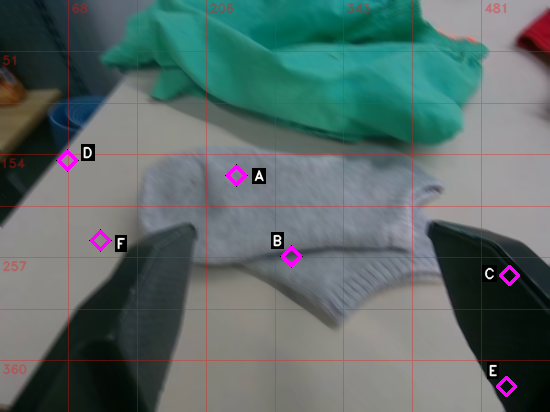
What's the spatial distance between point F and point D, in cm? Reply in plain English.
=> approx 10.7 centimetres
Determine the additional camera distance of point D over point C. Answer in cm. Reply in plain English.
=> Around 20.1 centimetres, I think.
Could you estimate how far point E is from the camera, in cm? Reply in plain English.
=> It's 6.7 centimetres away.
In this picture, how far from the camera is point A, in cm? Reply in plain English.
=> Around 20.7 centimetres.
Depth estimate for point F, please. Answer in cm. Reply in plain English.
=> It's about 20.0 centimetres away.
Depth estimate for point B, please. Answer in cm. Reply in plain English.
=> Approximately 18.0 centimetres.
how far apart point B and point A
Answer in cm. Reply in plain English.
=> Roughly 6.2 centimetres.
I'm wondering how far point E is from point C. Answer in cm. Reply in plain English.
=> The distance is about 2.3 centimetres.
